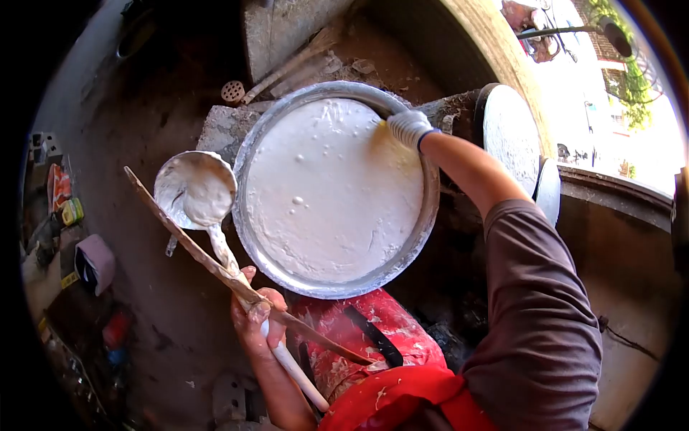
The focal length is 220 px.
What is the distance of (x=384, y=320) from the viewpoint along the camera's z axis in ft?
1.718

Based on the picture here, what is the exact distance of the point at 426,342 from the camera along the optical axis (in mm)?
437

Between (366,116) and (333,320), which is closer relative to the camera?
(366,116)

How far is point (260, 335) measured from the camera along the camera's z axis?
217mm

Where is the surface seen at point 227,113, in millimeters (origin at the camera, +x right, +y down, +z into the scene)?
(-396, -343, 548)

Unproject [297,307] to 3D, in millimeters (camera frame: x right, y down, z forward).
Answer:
(-185, 279, 668)

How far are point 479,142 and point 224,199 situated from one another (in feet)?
1.697

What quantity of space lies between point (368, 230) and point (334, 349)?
1.143 ft

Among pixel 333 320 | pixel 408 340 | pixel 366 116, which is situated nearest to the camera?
pixel 408 340

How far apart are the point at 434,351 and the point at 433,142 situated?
17.50 inches

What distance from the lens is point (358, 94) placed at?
1.468ft

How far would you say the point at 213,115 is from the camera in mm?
537

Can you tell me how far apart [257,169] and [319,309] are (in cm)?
43.5

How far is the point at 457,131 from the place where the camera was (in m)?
0.498

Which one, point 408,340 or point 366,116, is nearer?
point 408,340

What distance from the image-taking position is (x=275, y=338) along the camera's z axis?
0.227 metres

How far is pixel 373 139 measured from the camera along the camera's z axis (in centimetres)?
50.3

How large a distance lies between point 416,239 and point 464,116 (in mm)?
367

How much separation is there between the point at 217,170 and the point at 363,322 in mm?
451

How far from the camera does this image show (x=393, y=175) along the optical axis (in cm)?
55.5

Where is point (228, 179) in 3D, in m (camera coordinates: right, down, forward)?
(-0.130, -0.044, 0.199)

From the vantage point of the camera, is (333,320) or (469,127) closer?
(469,127)

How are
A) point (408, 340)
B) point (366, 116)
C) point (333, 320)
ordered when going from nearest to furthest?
point (408, 340), point (366, 116), point (333, 320)
